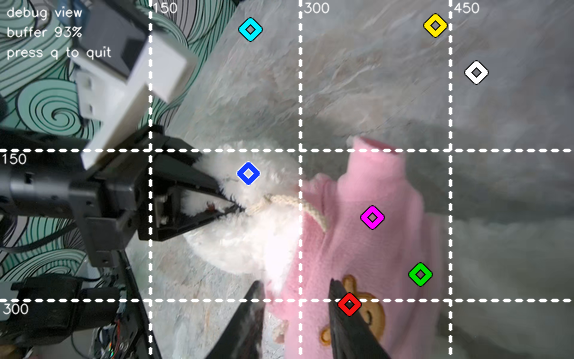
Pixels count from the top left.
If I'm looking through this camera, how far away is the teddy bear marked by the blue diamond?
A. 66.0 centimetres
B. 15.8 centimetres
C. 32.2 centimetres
B
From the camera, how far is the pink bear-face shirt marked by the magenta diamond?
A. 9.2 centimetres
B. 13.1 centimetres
B
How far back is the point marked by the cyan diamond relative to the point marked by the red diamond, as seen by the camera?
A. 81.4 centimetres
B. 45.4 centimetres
B
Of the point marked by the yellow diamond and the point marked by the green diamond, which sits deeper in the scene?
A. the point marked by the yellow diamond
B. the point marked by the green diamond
A
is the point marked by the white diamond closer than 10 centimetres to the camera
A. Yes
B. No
B
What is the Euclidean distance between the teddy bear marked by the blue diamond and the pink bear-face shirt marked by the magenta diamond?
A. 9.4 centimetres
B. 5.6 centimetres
A
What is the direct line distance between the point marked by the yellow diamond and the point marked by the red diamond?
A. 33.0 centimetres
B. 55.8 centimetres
A
